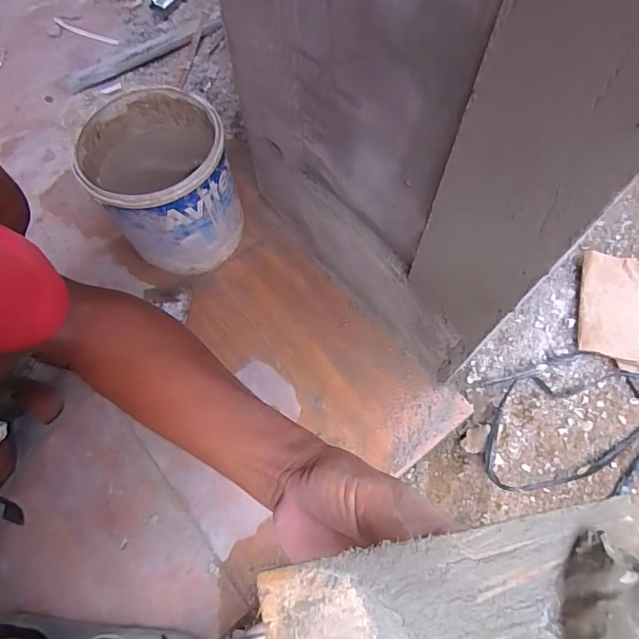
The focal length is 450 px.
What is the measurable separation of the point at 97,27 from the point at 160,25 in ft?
0.47

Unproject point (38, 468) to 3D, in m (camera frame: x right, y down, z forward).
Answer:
(-0.359, 0.190, 0.569)

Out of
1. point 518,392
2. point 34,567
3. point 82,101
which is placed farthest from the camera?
point 82,101

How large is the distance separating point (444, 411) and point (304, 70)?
1.446 ft

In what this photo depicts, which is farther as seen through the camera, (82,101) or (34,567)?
(82,101)

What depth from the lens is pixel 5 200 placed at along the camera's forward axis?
1.109 feet

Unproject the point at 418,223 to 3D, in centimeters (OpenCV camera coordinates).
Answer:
(9.8, -9.5, 45.7)

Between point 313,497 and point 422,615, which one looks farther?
point 313,497

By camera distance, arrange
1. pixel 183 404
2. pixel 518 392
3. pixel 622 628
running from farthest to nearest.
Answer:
1. pixel 518 392
2. pixel 183 404
3. pixel 622 628

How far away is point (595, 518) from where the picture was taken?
0.19 meters

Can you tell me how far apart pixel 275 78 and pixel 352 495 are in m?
0.43

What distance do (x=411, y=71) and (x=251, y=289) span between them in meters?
0.39

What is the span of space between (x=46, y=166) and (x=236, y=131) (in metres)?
0.33

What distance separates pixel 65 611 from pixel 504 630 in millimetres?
551

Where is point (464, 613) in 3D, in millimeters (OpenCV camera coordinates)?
(56, 113, 176)

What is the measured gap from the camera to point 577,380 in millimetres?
652

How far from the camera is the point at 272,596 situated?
0.573ft

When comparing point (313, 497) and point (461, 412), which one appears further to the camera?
point (461, 412)

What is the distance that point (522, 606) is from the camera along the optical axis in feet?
0.58

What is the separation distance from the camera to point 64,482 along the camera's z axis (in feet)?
1.86

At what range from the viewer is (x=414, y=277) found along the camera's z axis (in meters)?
0.52

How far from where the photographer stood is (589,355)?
66.1 cm

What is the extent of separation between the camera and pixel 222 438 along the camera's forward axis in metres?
0.30
